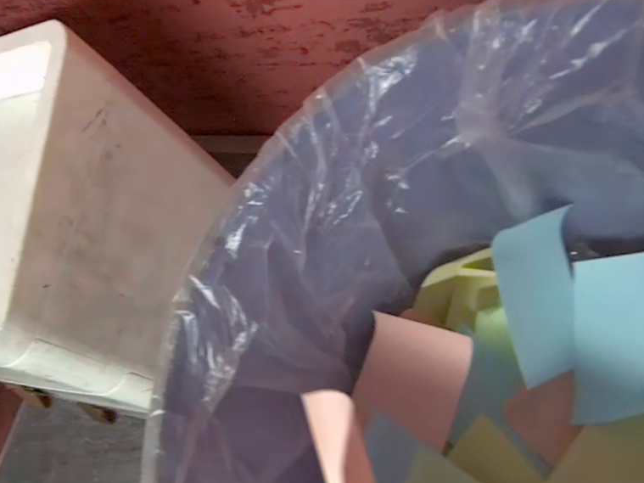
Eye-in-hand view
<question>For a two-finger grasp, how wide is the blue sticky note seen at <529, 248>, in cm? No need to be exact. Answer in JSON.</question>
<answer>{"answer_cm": 3}</answer>
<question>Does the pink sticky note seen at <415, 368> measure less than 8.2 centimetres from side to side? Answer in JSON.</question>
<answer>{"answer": true}</answer>
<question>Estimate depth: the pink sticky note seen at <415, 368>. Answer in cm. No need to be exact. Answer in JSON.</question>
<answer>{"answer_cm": 27}</answer>
